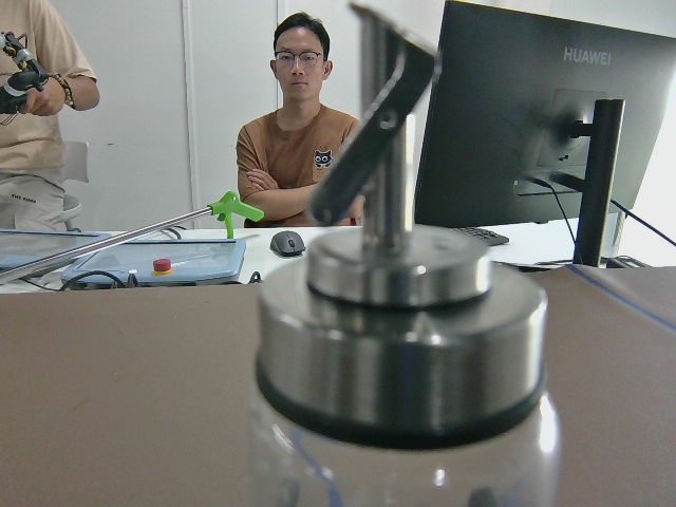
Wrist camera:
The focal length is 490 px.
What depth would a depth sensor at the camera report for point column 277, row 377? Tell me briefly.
About 22.0 centimetres.

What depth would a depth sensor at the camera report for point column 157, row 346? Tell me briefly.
About 44.2 centimetres.

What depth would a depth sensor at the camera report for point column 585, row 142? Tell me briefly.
About 81.9 centimetres.

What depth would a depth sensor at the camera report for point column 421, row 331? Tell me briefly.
About 20.2 centimetres.

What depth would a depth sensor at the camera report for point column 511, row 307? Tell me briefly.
About 28.8 centimetres.

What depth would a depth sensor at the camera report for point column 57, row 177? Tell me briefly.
About 155.7 centimetres.

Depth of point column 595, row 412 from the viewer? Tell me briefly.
Maybe 36.5 centimetres.

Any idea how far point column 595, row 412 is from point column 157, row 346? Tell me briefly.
It comes to 36.5 centimetres.

